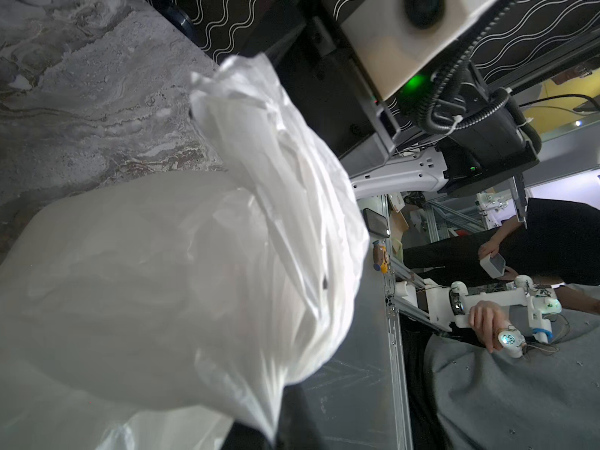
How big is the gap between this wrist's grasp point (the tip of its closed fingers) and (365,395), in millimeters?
641

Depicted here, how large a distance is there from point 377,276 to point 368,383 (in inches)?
11.16

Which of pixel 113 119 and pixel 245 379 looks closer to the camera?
pixel 245 379

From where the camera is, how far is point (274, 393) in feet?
0.224

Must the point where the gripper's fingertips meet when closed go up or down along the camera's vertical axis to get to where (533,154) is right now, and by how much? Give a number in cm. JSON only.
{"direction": "up", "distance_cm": 12.1}

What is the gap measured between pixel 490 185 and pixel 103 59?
1.968ft

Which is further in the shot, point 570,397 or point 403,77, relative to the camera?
point 570,397

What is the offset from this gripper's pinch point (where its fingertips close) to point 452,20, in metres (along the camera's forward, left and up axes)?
(0.005, -0.070, 0.121)

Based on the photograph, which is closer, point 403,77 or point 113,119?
point 403,77

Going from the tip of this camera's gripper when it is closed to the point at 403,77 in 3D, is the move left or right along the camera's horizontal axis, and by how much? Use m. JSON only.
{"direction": "right", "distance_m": 0.062}

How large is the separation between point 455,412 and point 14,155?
121.1 centimetres

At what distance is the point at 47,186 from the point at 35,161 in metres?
0.032

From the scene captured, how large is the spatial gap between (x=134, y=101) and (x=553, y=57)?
2.603 feet

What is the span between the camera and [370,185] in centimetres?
44.0

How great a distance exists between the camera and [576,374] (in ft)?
2.666

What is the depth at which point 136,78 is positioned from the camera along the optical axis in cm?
39.3

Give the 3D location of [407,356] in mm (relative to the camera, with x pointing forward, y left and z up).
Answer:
(968, -376, -437)

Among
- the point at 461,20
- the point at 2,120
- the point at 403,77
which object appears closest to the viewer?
the point at 461,20

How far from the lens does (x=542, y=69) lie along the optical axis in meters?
0.542

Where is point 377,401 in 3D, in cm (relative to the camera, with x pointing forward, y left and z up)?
(65.6, -18.4, -39.9)

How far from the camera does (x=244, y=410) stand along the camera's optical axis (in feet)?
0.212

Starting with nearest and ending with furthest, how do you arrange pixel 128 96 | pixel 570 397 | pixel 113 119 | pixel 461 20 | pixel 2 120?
pixel 461 20 < pixel 2 120 < pixel 113 119 < pixel 128 96 < pixel 570 397

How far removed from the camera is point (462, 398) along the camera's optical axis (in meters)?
0.901

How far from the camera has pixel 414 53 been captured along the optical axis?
0.120 meters

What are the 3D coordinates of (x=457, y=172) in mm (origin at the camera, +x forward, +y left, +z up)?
(384, -225, 72)

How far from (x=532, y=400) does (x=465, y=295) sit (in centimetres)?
29.7

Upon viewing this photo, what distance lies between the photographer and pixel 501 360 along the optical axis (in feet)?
3.013
